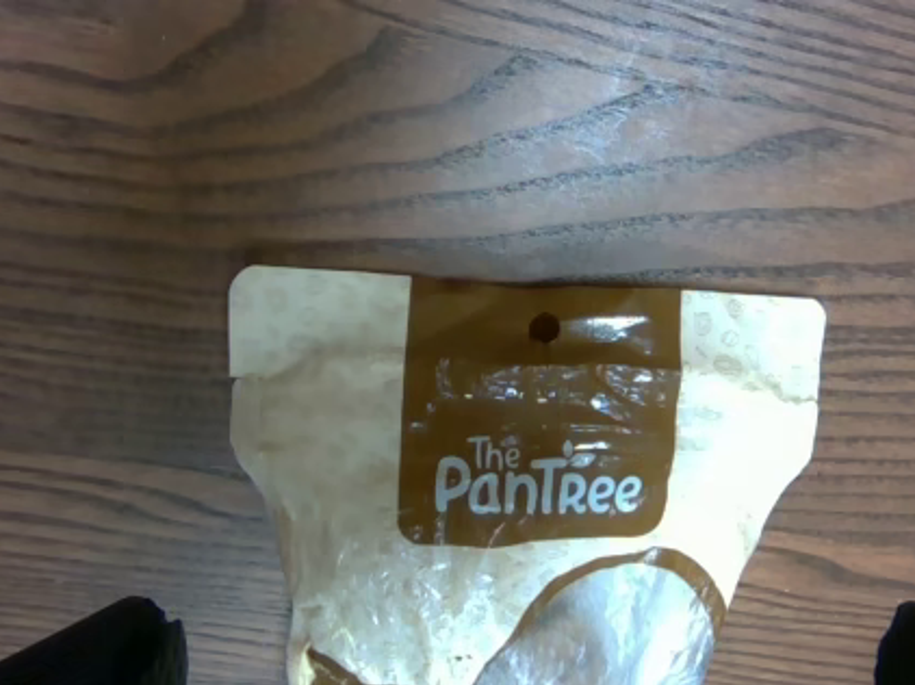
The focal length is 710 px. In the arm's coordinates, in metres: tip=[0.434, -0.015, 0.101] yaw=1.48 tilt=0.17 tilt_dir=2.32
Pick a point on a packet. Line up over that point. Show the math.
Packet: pixel (521, 447)
Going straight down, the gripper lands at: (466, 424)
Error right in the picture ≈ 0.014 m
Error up in the picture ≈ -0.006 m
Picture right, in the arm's axes = (cos(yaw), sin(yaw)) = (cos(1.48), sin(1.48)) = (0.091, 0.996)
Picture up, in the arm's axes = (-sin(yaw), cos(yaw)) = (-0.996, 0.091)
Move = error right × picture right + error up × picture up = 0.014 × (0.091, 0.996) + (-0.006) × (-0.996, 0.091) = (0.007, 0.013) m
Target = tip + move = (0.434, -0.015) + (0.007, 0.013) = (0.441, -0.002) m
Length of the move = √(0.007² + 0.013²) = 0.015 m
Lined up already (within 0.02 m)? 0.015 < 0.02, so yes
